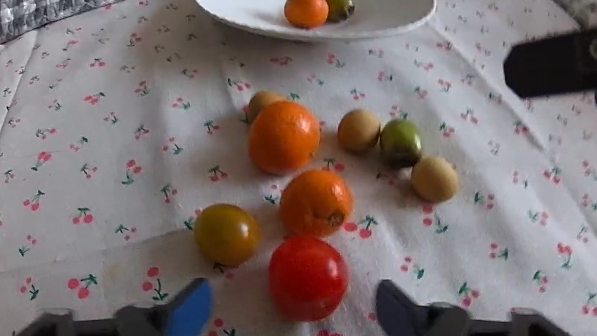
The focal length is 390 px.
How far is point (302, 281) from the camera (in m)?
0.14
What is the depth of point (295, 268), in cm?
14.2
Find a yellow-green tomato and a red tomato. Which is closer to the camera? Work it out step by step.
Yellow-green tomato: pixel (227, 233), depth ≈ 17.8 cm
Red tomato: pixel (308, 279), depth ≈ 14.1 cm
Comparison: 14.1 < 17.8
Answer: red tomato
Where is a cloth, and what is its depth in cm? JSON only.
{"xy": [40, 158], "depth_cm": 23.1}
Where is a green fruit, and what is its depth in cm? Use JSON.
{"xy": [337, 5], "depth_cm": 31.4}
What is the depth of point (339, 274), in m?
0.15
